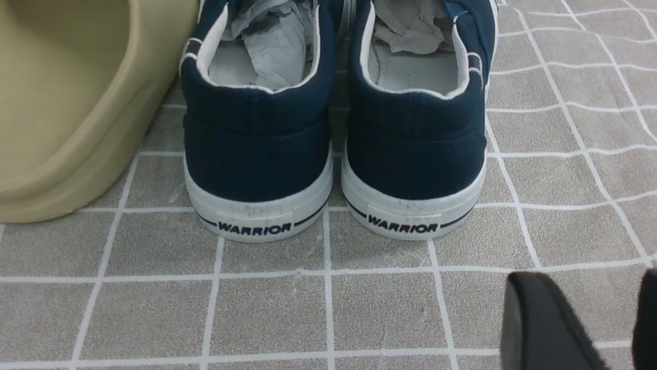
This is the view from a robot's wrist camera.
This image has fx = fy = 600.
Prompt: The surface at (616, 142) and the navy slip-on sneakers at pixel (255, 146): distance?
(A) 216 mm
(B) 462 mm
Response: A

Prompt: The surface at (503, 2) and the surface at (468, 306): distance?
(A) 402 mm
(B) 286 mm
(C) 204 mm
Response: B

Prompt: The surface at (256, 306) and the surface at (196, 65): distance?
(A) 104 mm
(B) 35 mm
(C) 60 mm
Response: A

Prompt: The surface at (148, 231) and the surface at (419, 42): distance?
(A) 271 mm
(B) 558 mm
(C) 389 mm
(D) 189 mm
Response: D

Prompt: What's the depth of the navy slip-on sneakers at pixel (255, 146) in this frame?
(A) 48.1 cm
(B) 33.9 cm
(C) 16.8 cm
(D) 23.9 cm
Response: D

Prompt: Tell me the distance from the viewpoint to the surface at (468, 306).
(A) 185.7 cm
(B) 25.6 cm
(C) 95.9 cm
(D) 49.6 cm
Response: B

